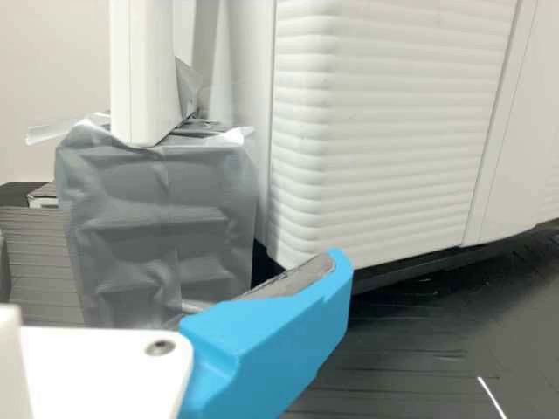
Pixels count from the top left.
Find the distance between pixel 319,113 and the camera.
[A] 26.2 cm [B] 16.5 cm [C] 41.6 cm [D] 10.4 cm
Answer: [B]
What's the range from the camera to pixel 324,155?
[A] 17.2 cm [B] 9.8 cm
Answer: [A]
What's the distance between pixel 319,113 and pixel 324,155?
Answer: 1.9 cm
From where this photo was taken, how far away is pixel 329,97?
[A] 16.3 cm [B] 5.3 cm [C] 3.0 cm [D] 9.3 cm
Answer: [A]
